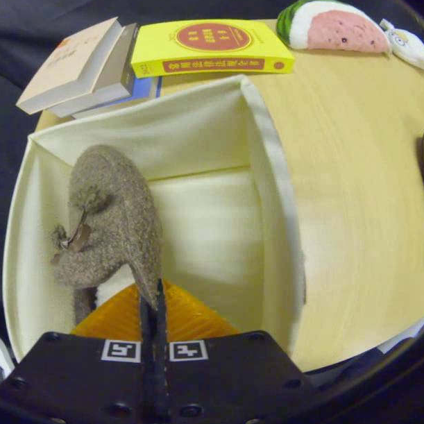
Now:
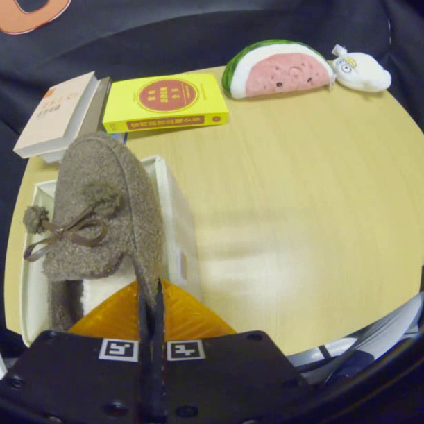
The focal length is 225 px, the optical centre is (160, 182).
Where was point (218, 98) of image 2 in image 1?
[278, 44]
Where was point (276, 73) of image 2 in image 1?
[340, 27]
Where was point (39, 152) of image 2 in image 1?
[49, 103]
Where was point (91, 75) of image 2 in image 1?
[114, 20]
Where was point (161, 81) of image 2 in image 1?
[202, 24]
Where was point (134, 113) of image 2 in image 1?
[172, 52]
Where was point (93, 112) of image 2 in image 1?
[117, 55]
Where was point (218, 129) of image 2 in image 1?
[281, 79]
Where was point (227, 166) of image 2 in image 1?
[300, 123]
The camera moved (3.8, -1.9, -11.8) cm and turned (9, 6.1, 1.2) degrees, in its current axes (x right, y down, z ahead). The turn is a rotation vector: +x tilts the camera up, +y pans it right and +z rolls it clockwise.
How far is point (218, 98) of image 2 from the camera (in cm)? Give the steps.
Match in image 1: (278, 44)
Lens distortion: too large to triangulate
Depth ~ 44.9 cm
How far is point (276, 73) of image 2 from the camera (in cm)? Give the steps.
Match in image 1: (340, 27)
Lens distortion: too large to triangulate
Depth ~ 38.9 cm
